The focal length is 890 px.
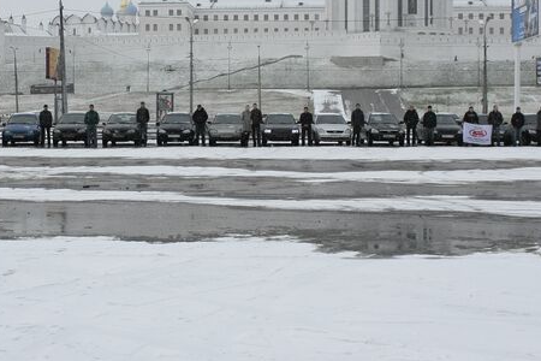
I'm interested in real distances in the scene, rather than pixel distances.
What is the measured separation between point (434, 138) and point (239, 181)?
1990 centimetres

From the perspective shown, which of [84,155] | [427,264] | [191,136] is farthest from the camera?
[191,136]

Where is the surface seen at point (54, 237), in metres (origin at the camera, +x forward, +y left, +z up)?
(10.57, 2.60, -0.69)

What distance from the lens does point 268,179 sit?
19613 mm

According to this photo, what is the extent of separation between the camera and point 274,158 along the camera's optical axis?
27985mm

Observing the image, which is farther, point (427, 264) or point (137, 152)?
point (137, 152)

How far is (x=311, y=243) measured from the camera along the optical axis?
34.4ft

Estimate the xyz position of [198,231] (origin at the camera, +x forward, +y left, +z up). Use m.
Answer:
(11.40, 0.92, -0.65)

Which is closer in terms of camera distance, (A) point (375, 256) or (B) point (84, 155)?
(A) point (375, 256)

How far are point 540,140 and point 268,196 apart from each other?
24275 mm

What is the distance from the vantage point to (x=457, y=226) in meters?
12.2

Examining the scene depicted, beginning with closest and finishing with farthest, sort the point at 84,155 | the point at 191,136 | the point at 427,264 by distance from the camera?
1. the point at 427,264
2. the point at 84,155
3. the point at 191,136

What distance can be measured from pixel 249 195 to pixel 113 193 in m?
2.53

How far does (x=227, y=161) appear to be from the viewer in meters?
26.1

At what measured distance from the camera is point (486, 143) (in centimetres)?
3707

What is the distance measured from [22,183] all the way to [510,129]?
79.9 ft

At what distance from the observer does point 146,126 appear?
36034 millimetres

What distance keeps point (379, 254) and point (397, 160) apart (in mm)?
17671

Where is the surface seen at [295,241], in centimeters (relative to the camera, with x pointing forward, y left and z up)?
(1065, -28, -71)

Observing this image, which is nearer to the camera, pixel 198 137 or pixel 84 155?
pixel 84 155

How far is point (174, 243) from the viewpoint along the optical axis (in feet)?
33.8

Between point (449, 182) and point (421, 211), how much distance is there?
5537mm

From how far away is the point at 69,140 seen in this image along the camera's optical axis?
3807 cm
